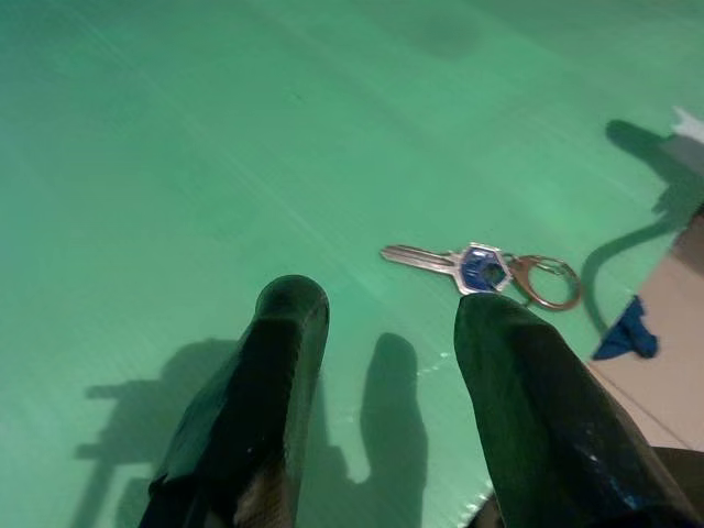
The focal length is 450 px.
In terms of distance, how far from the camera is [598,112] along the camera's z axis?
247 mm

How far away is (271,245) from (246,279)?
1.8cm

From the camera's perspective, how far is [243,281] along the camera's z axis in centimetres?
17.5

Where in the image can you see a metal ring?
[546, 281]

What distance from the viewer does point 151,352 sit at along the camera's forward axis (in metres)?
0.159

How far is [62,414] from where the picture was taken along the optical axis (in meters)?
0.147

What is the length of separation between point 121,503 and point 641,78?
1.096ft

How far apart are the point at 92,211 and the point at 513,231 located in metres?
0.180

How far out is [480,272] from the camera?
180 mm

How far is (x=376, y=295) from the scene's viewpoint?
0.574ft

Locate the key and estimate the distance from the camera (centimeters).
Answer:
(461, 265), 18.1 centimeters

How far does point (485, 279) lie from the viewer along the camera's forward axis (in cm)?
17.8

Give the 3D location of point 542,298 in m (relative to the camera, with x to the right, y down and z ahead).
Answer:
(0.074, 0.013, 0.177)

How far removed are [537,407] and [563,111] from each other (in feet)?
0.746

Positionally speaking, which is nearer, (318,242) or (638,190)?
(318,242)

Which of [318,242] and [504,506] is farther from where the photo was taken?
[318,242]

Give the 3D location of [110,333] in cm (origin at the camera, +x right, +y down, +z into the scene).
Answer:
(-8.9, 2.5, 16.1)

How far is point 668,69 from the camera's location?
276 millimetres

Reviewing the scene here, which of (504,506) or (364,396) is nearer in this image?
(504,506)
